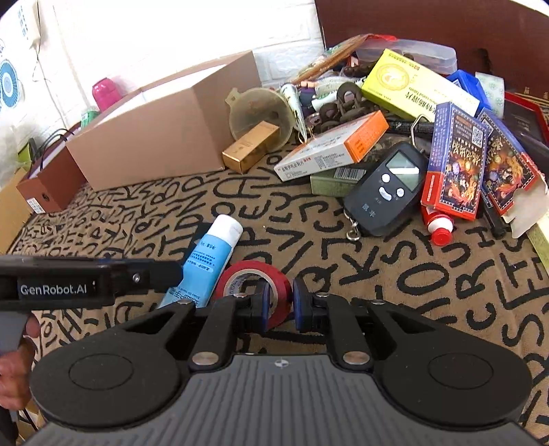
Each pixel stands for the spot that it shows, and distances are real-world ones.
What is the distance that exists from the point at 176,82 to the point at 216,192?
369 mm

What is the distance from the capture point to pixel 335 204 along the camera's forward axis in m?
0.245

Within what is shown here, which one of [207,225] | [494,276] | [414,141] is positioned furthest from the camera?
[207,225]

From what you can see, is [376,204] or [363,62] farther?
[363,62]

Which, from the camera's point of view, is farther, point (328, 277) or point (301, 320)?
point (328, 277)

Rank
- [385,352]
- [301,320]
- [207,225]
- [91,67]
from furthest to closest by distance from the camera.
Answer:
[91,67] > [207,225] > [301,320] > [385,352]

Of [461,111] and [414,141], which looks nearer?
[461,111]

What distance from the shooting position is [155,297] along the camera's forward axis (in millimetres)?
205

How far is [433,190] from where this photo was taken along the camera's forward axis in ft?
0.570

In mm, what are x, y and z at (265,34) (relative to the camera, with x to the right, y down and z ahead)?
(-32, -362, 399)

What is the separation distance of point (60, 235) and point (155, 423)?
478mm

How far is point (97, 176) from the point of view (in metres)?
0.366

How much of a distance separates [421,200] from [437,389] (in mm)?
175

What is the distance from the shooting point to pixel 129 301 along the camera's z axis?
8.15 inches

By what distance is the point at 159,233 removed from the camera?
0.878 ft

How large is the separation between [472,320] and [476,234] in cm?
8.3

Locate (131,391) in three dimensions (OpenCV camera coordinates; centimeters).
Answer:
(-3.2, 3.6, 3.9)

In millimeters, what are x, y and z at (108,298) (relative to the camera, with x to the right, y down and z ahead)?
(-74, 32, 88)

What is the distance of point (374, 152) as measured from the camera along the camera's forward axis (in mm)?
232

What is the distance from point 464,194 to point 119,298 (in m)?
0.331

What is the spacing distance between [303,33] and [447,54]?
0.282 meters

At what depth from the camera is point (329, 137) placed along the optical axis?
235 mm

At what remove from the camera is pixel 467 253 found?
169 mm
